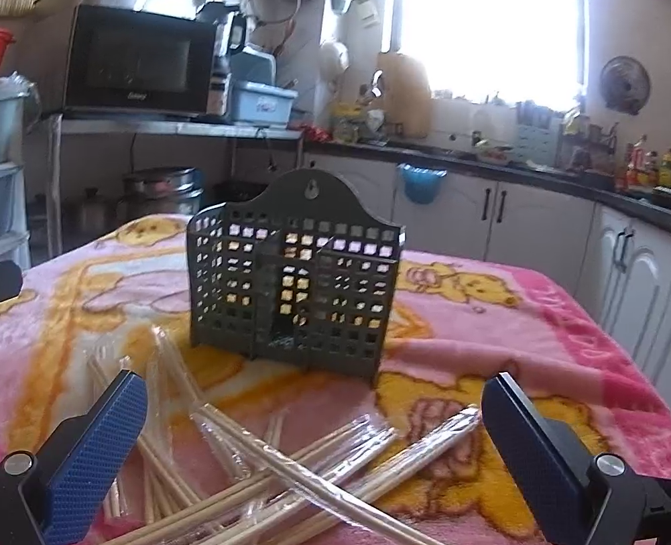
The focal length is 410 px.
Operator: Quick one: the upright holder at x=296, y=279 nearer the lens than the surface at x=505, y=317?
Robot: yes
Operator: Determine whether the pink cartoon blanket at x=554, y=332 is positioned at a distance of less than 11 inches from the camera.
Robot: no
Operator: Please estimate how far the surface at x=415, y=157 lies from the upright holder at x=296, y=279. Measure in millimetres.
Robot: about 1364 millimetres
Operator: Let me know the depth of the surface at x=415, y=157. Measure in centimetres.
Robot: about 157.2 centimetres
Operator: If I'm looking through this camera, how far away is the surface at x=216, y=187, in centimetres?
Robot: about 166.0 centimetres
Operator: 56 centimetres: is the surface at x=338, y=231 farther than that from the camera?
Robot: no
